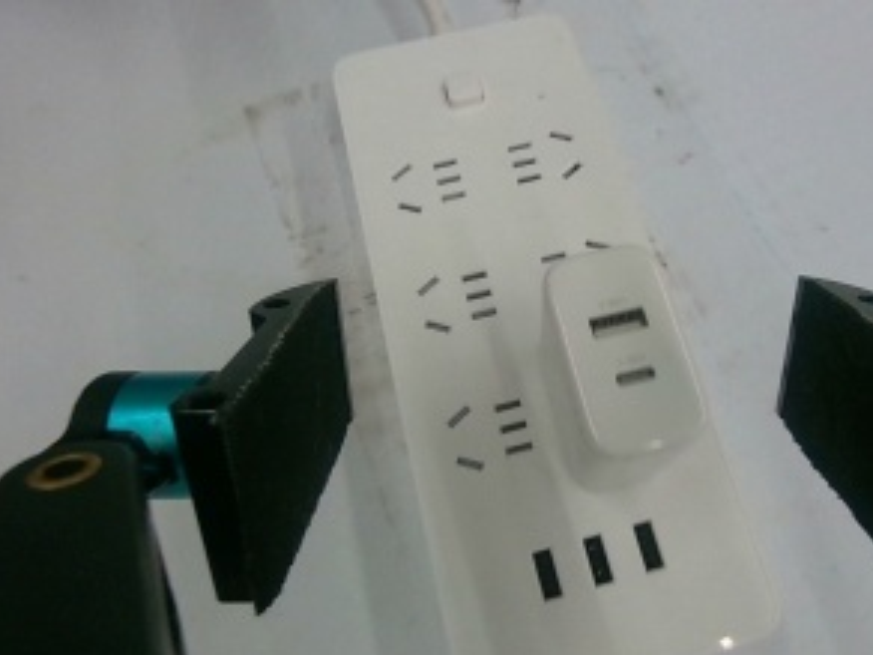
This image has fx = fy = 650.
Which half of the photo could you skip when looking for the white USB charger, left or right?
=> left
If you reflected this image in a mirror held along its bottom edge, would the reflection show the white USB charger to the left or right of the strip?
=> right
